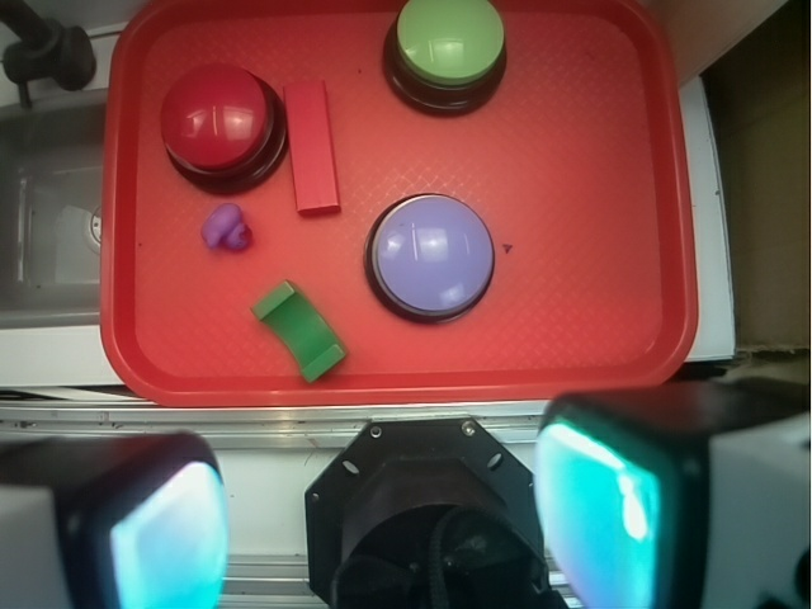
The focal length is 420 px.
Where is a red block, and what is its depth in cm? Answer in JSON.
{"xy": [314, 149], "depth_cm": 28.4}
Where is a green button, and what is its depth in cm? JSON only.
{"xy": [444, 48], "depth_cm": 26.7}
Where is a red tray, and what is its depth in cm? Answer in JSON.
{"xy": [596, 254], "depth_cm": 29.7}
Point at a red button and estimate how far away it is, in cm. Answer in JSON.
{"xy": [218, 121], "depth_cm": 26.0}
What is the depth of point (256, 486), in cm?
29.2
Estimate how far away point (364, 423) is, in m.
0.288
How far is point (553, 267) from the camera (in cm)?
29.6
